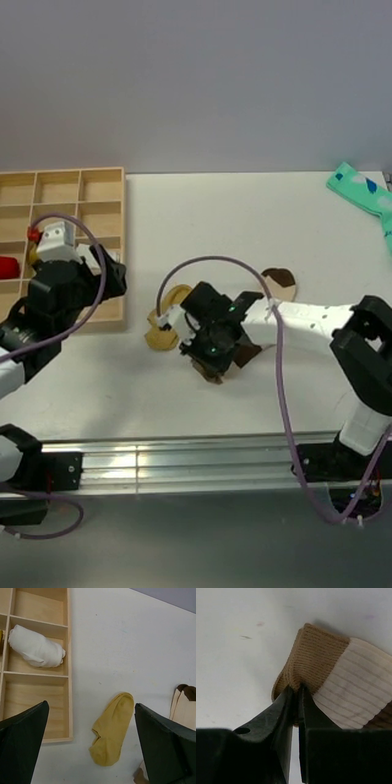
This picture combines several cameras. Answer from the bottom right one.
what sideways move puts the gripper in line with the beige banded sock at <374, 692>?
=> That's 2 in right.
